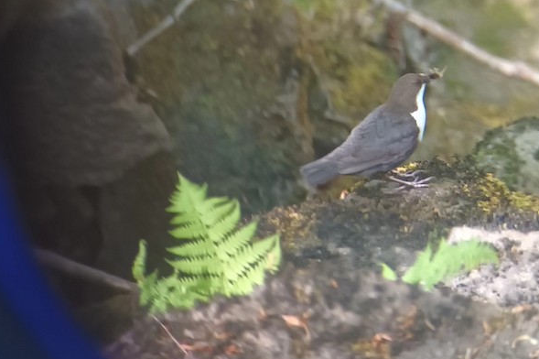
width across the green fern leaf at pixel (207, 252) ... 12.4 centimeters
the white-throated dipper at pixel (378, 135) major axis length ... 18.1 centimeters
the fallen stick at pixel (82, 270) width estimate ... 1.6 centimeters
depth reading for the fallen stick at pixel (82, 270) ... 67.9 centimeters
